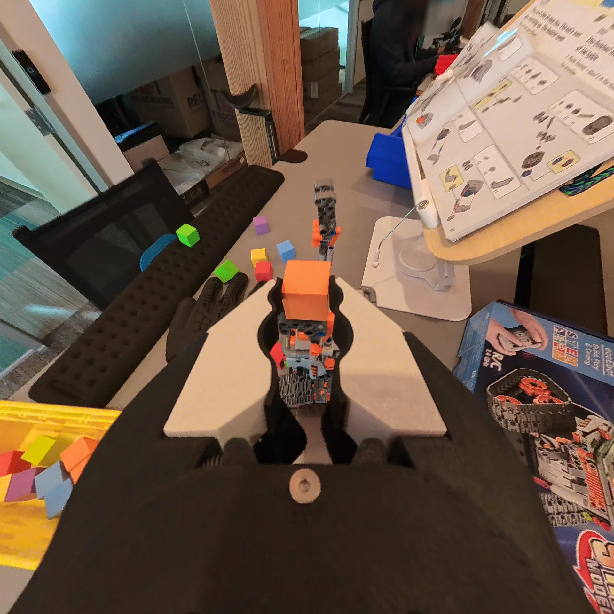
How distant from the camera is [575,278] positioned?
41.6 cm

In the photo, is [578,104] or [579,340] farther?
[579,340]

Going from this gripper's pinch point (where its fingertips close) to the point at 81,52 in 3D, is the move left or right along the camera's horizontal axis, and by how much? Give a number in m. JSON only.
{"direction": "left", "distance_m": 1.193}

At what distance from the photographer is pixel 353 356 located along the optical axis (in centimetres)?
8.4

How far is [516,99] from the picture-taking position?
0.244 meters

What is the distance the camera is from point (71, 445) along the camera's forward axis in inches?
11.50

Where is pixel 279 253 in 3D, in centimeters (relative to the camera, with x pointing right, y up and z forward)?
(-4.9, 9.7, 46.7)

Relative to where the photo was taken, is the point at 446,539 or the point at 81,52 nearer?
the point at 446,539

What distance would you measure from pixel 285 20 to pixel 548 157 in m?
0.853

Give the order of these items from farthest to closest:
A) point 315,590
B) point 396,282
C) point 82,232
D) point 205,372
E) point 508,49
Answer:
point 82,232, point 396,282, point 508,49, point 205,372, point 315,590

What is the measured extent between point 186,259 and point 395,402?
474 millimetres

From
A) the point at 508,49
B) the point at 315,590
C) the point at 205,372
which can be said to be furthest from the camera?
the point at 508,49

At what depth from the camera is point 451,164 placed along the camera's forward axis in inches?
10.64

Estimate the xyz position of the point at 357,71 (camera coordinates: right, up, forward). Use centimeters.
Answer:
(76.6, 357.9, 392.0)

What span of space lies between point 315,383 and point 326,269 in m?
0.159

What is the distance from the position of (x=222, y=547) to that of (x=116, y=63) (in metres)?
2.326

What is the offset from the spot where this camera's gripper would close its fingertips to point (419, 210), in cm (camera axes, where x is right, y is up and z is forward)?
(11.6, 8.5, 11.5)

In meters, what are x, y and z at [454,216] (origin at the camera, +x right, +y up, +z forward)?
(0.138, 0.085, 0.241)

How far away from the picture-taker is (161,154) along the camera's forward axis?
2.610 meters

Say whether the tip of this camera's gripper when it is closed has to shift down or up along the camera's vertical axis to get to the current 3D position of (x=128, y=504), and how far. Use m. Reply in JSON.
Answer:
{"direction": "down", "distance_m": 0.054}

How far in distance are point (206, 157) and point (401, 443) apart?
304.5cm

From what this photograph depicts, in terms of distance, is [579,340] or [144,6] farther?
[144,6]

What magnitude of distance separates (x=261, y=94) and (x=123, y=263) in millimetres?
687

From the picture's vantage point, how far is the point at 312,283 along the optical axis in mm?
140

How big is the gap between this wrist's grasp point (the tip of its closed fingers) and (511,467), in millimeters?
117

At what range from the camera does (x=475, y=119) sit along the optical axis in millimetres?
271

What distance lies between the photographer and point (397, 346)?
87 mm
